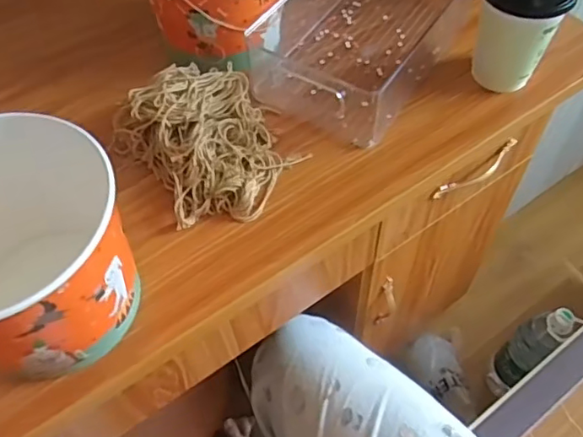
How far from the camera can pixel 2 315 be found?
32.8cm

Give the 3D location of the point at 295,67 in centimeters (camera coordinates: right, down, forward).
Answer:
(0.5, -16.7, 62.2)

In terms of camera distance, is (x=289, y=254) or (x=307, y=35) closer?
(x=289, y=254)

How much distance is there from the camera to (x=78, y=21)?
0.664m

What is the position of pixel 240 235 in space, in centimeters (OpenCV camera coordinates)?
(-4.6, 1.5, 50.4)

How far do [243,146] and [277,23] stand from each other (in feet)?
0.558

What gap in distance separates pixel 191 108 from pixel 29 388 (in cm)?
27.0

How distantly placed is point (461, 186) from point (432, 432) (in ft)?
0.952

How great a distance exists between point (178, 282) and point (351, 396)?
10.25 inches

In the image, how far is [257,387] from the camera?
0.709 m

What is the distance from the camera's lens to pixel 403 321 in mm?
957

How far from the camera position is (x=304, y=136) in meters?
0.562

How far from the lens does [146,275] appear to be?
48.2 cm

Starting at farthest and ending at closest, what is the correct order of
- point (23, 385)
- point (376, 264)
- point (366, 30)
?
1. point (376, 264)
2. point (366, 30)
3. point (23, 385)

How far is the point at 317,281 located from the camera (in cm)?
62.7

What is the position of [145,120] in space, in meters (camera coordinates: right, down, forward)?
(-0.134, -0.090, 0.521)

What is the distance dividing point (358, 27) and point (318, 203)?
252 millimetres

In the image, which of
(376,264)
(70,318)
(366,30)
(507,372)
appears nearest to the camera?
(70,318)

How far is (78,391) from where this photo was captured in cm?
44.2

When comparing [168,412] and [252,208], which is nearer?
[252,208]

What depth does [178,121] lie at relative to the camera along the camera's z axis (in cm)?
52.2

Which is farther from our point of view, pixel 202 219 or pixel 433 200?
pixel 433 200

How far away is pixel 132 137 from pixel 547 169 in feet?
3.937
